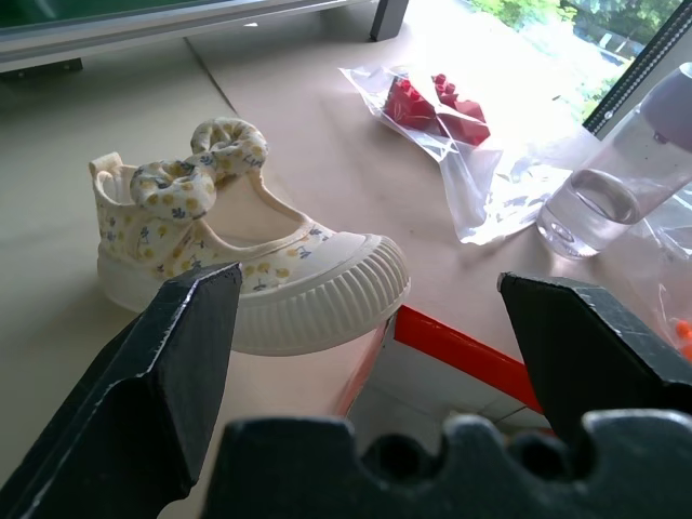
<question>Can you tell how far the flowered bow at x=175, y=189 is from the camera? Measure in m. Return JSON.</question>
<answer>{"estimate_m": 0.170}</answer>
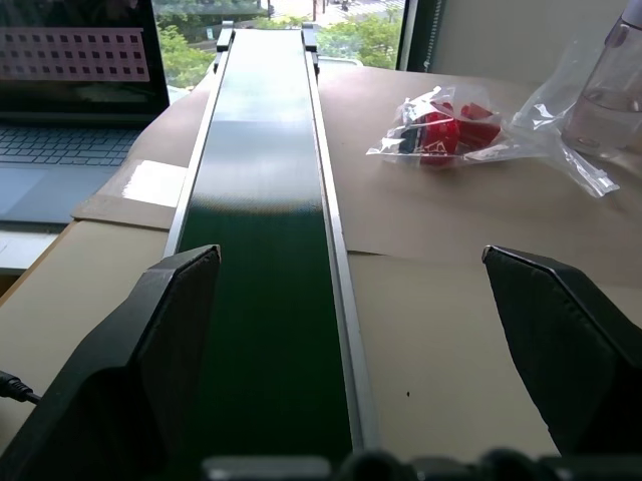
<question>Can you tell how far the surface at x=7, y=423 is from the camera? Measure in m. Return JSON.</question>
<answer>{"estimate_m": 0.165}</answer>
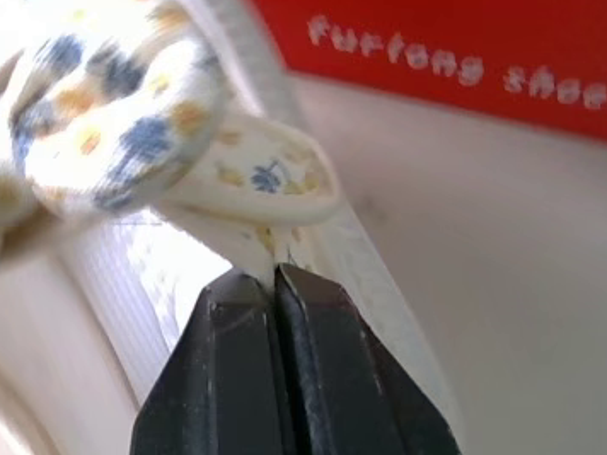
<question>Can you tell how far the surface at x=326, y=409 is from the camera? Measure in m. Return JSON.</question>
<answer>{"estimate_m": 0.065}</answer>
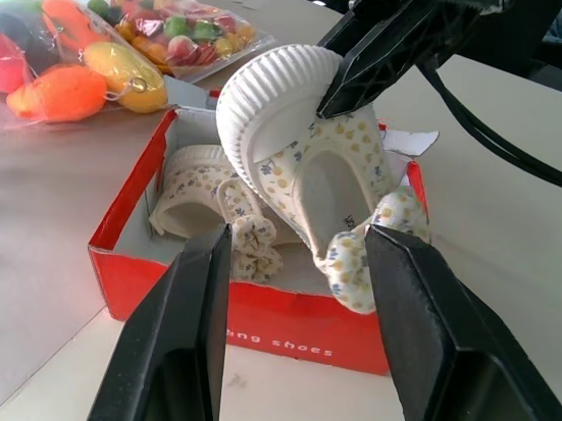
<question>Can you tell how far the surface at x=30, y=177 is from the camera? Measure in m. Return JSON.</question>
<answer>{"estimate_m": 0.310}</answer>
